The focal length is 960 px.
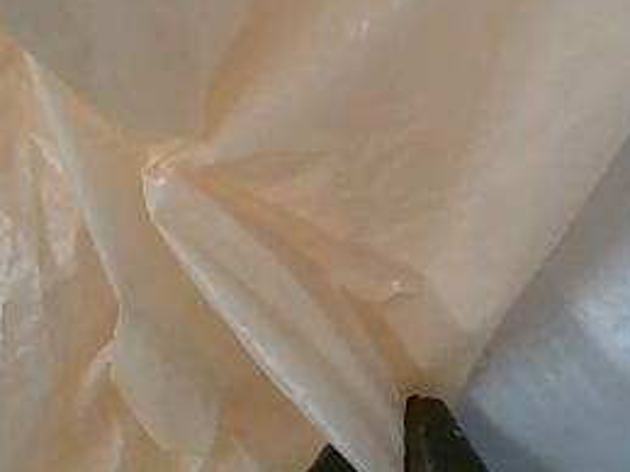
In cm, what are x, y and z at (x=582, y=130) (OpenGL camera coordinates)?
(3.7, 1.4, -12.9)

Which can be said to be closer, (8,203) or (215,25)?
(215,25)

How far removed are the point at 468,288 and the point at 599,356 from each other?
22 millimetres

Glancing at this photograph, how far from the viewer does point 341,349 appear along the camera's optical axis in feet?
0.428

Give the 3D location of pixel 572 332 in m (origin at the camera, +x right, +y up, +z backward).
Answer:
(0.038, -0.014, -0.139)

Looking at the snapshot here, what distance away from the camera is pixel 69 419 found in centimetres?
17.4

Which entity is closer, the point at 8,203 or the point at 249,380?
the point at 249,380

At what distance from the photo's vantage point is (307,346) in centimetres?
13.0

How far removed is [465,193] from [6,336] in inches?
3.44

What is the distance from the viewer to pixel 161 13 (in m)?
0.152

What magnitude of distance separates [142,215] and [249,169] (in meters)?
0.022

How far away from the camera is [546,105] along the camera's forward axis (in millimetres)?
132

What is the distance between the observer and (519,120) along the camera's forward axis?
0.134m

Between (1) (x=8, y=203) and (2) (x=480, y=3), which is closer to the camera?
(2) (x=480, y=3)

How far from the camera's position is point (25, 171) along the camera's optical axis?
17.3cm

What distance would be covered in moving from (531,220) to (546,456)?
37 millimetres

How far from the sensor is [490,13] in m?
0.135

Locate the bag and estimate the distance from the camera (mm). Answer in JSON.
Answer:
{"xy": [239, 188], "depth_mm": 145}
